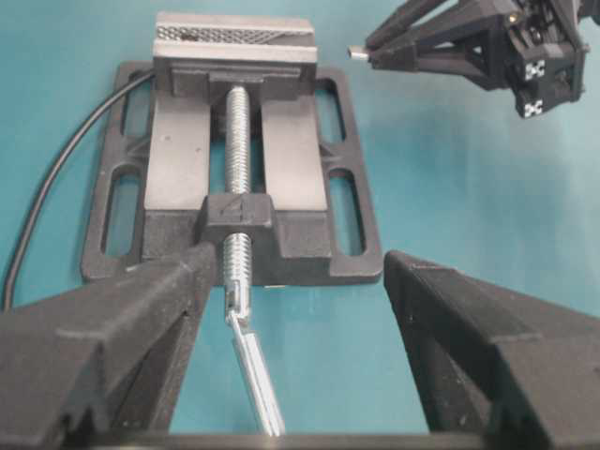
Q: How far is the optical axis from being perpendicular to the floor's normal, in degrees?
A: 50 degrees
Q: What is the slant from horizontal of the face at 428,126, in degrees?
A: 0 degrees
